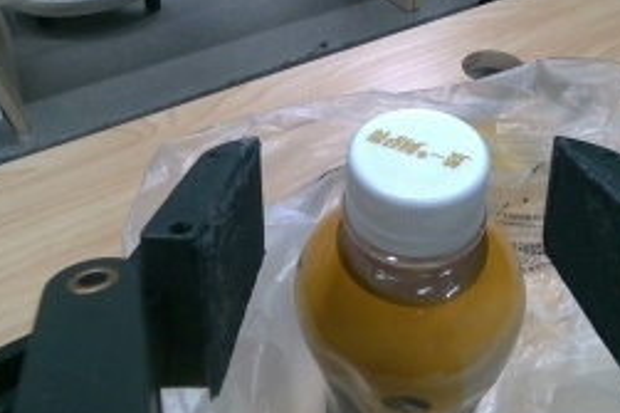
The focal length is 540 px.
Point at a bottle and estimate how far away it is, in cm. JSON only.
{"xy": [408, 283], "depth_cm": 11.5}
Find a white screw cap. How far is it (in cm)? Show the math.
Location: (418, 154)
Edges: (416, 110), (416, 255)
Apparent size = 255 - 110 = 145 px
True size ≈ 3.2 cm
Depth = focal length × true size / apparent size = 540 × 3.2 / 145 = 11.9 cm
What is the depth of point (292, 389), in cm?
17.9
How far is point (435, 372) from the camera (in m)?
0.118
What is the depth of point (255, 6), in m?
1.785
